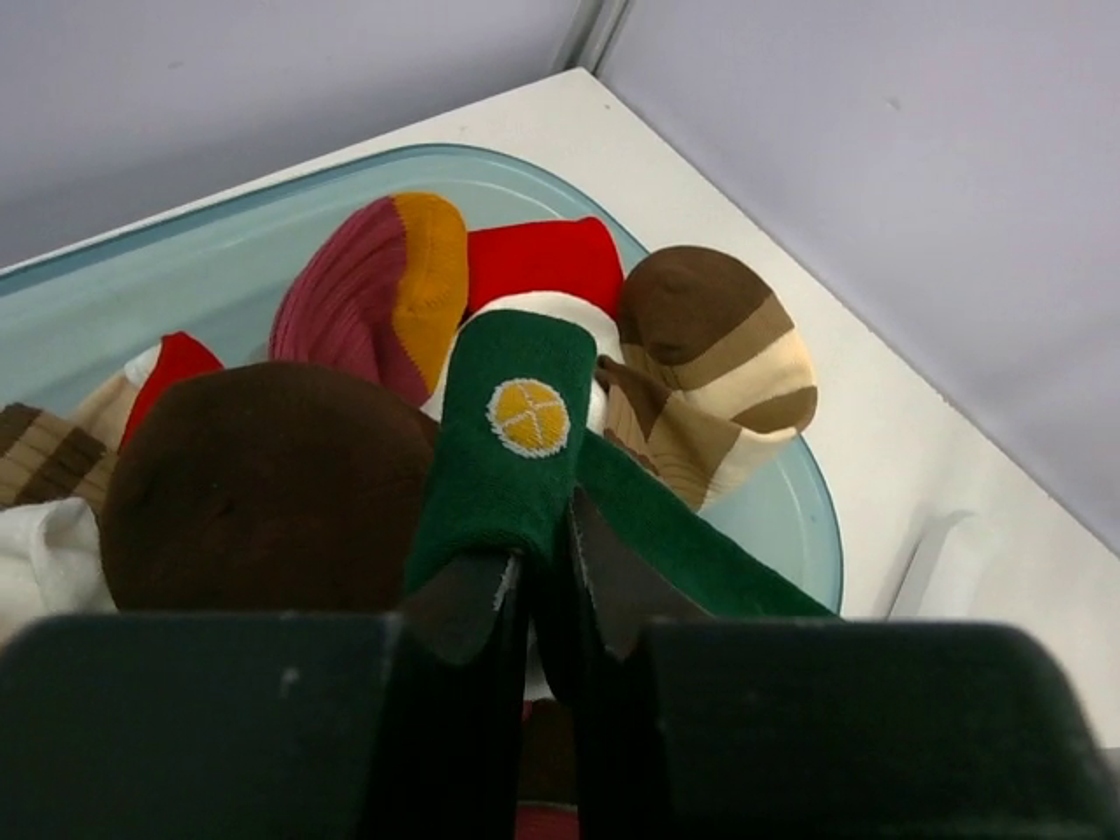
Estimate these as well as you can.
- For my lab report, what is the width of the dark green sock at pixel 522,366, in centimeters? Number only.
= 2.5
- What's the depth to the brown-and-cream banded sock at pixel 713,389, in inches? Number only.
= 10.4
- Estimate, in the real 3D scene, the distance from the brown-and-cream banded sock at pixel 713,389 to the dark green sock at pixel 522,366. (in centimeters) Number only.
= 15.1
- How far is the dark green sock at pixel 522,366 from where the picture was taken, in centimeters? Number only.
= 12.9
